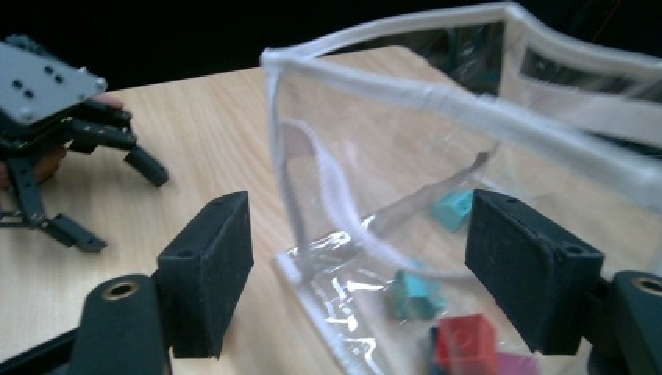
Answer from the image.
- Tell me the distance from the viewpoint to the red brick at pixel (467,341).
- 0.22 m
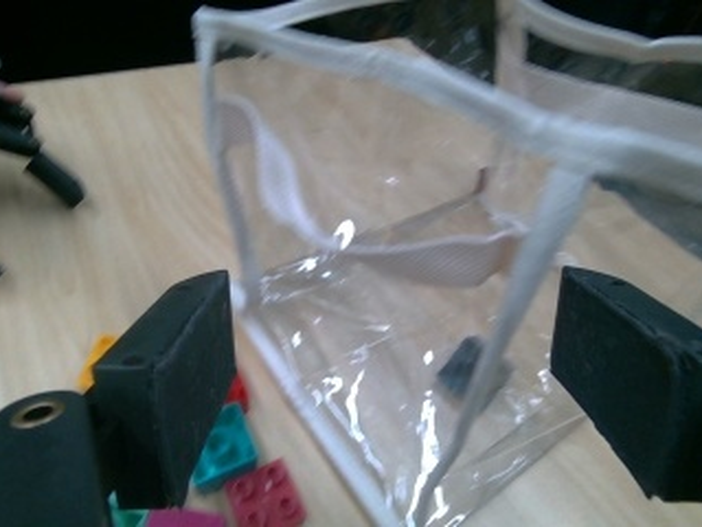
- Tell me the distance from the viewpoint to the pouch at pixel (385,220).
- 0.39 m
